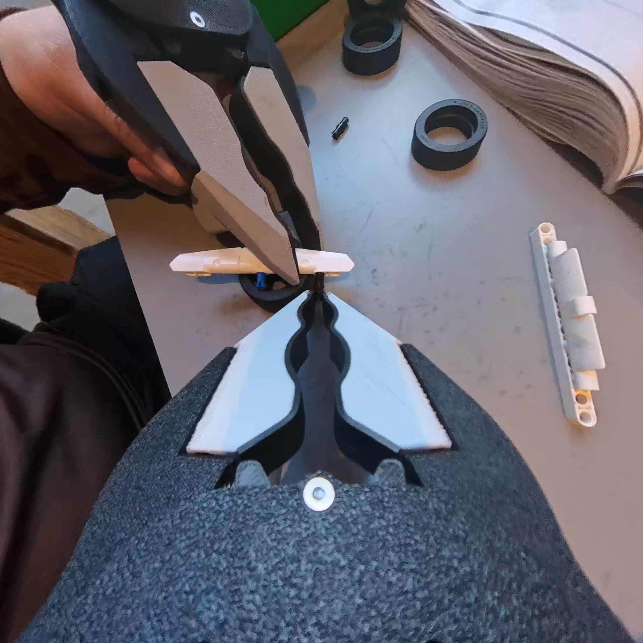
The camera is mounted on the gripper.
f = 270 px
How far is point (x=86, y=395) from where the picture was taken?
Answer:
21.6 cm
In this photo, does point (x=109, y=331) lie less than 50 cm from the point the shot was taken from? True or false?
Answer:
true
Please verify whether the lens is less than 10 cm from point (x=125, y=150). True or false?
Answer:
false
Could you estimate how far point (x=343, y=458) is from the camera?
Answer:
14.0 cm
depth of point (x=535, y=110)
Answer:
16.4 cm
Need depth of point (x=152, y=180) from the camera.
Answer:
17.2 cm
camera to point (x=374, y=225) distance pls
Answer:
17.2 cm
